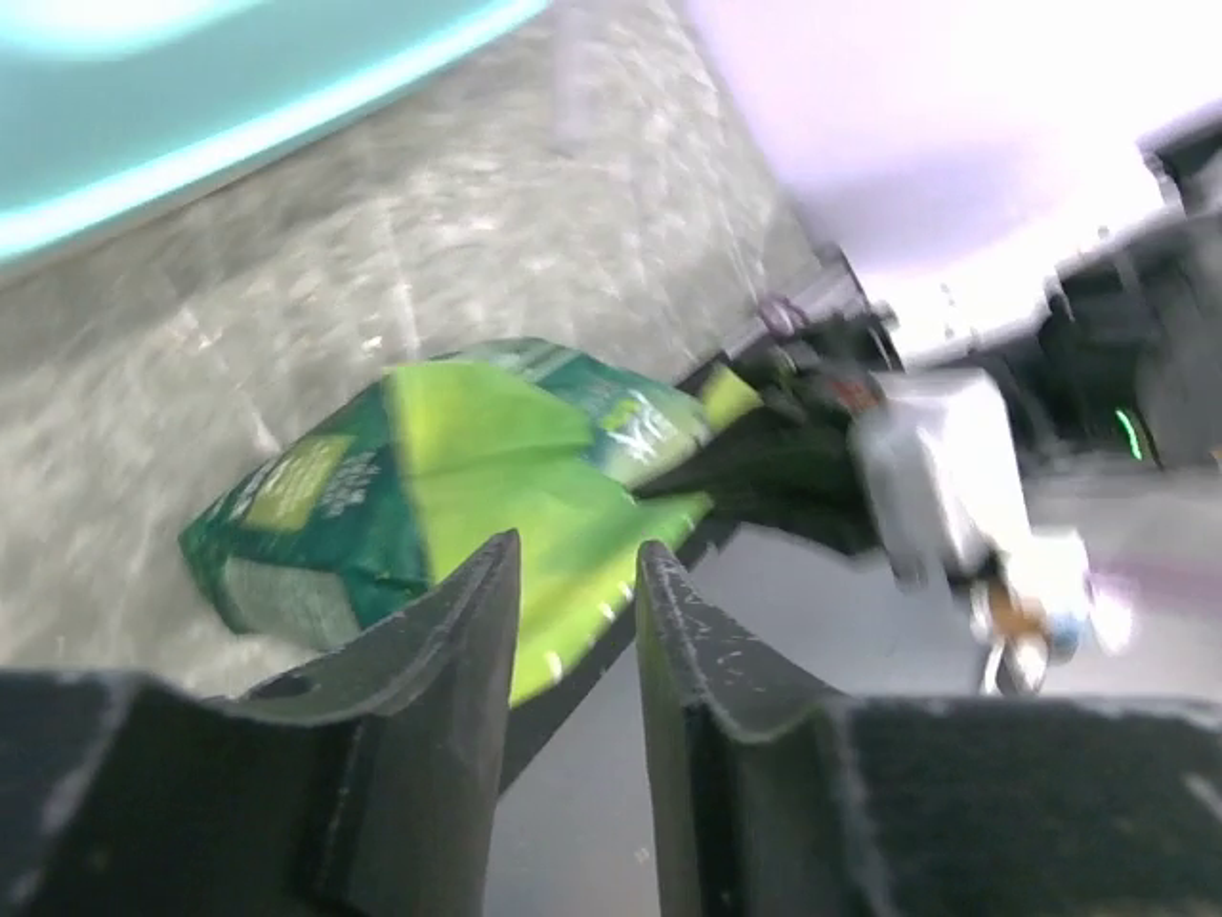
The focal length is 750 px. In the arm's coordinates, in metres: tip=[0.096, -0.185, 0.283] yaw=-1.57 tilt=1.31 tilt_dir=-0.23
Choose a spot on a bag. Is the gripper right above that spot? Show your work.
Bag: at (457, 467)
Going straight down, the gripper lands at: (212, 644)
Gap right in the picture ≈ 0.029 m
Gap up in the picture ≈ 0.052 m
Picture right, in the arm's axes = (cos(yaw), sin(yaw)) = (cos(-1.57), sin(-1.57)) = (0.001, -1.000)
Picture up, in the arm's axes = (-sin(yaw), cos(yaw)) = (1.000, 0.001)
Move = gap right × picture right + gap up × picture up = 0.029 × (0.001, -1.000) + 0.052 × (1.000, 0.001) = (0.052, -0.029) m
Goal = tip + move = (0.096, -0.185) + (0.052, -0.029) = (0.148, -0.214) m
Distance to move = √(0.052² + (-0.029)²) = 0.060 m
Lined up (within 0.02 m)? 0.060 ≥ 0.02, so no
